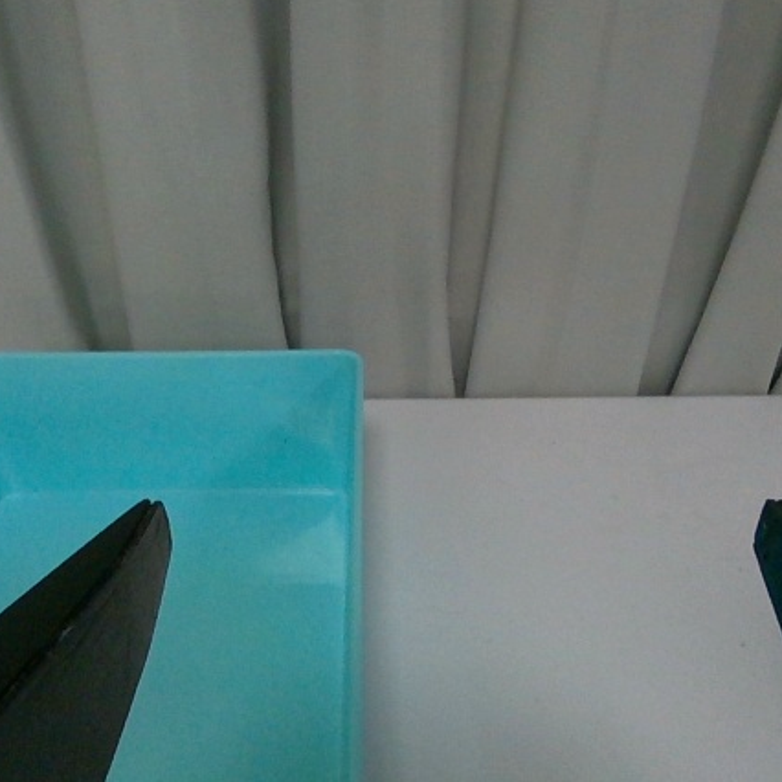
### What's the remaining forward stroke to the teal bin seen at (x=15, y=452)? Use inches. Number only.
11.1

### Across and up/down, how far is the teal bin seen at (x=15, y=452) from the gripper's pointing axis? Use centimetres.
left: 23.7 / down: 21.0

